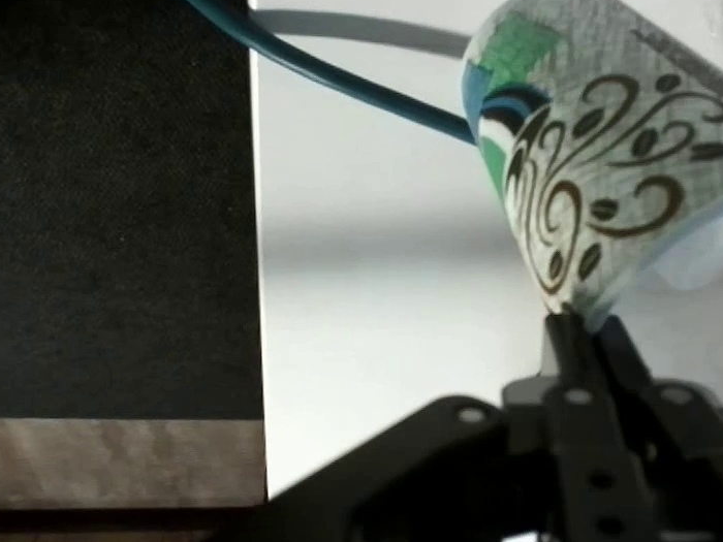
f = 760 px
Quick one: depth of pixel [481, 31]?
22.0 cm
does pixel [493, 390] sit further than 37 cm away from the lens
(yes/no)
yes
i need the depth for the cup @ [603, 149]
16.4 cm
